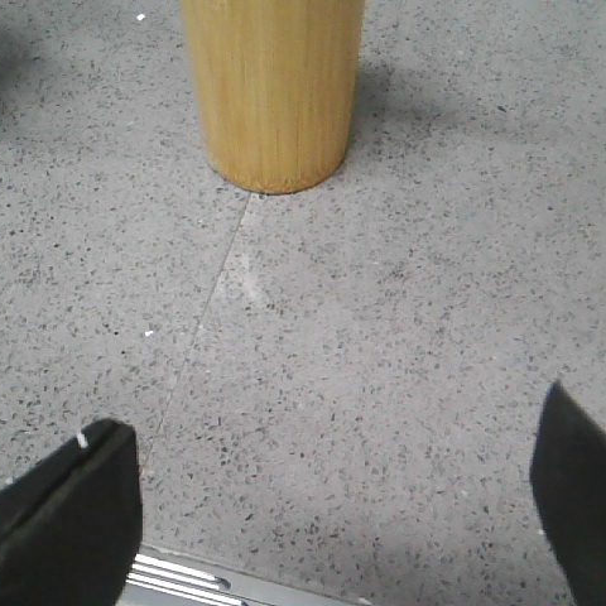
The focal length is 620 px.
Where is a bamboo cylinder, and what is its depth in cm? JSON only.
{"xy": [275, 62], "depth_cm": 25.7}
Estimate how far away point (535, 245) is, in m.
0.32
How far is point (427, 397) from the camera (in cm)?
27.0
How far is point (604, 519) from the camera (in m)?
0.09
